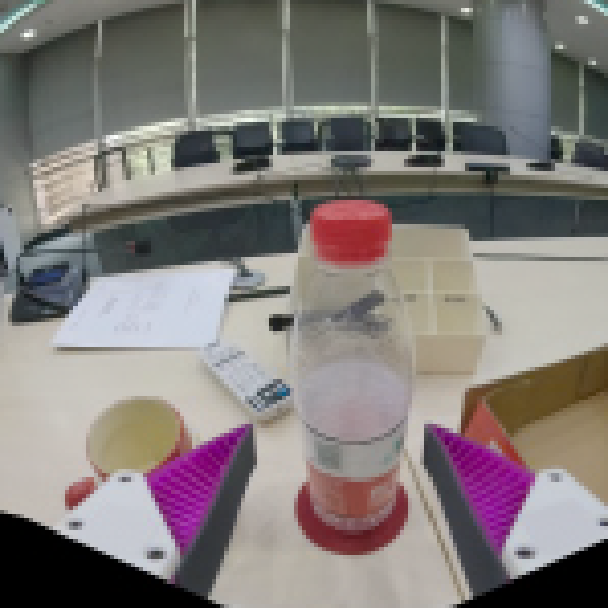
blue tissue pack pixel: blue tissue pack not found
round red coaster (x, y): [352, 540]
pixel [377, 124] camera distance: 4.6 metres
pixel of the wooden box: [438, 304]
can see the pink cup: true
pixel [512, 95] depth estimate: 3.0 metres
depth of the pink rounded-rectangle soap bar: no pink rounded-rectangle soap bar in this image
